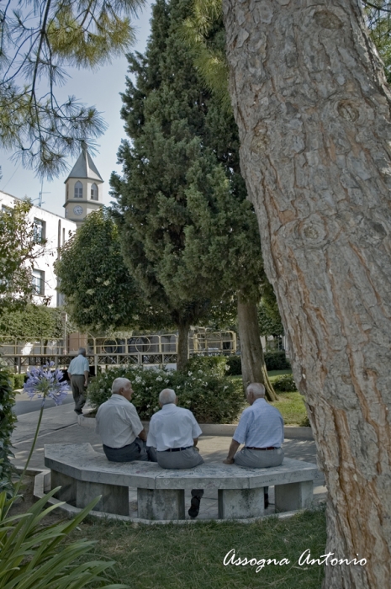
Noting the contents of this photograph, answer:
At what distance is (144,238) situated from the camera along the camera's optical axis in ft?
42.1

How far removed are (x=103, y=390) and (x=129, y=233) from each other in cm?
390

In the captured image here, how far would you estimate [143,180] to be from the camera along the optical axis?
12.7 m

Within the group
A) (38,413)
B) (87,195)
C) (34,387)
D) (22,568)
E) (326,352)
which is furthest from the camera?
(87,195)

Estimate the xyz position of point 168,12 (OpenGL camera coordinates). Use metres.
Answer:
(-0.68, 7.15, -13.71)

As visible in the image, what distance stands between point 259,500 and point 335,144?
389 centimetres

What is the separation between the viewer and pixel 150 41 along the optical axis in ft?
45.2

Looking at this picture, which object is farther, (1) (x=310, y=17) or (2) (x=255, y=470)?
(2) (x=255, y=470)

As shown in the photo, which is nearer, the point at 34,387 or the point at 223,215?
the point at 34,387

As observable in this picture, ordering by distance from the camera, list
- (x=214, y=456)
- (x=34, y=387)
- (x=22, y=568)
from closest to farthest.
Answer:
(x=22, y=568), (x=34, y=387), (x=214, y=456)

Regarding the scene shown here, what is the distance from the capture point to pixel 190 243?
36.9 feet

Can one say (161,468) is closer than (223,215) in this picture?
Yes

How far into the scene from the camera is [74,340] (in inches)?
1444

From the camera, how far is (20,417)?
13.7 m

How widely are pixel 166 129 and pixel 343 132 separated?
1176cm

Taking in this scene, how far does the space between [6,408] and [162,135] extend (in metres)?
8.70

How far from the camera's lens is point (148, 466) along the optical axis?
541 cm

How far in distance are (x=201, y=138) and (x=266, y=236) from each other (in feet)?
36.1

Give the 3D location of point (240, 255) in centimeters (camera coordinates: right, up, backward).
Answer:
(91, 79, -1100)

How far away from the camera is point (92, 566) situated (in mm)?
3021

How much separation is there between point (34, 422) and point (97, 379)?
6.40 feet

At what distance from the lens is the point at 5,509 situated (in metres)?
3.73

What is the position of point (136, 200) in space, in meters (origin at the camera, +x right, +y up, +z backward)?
(-1.37, 2.19, -12.62)
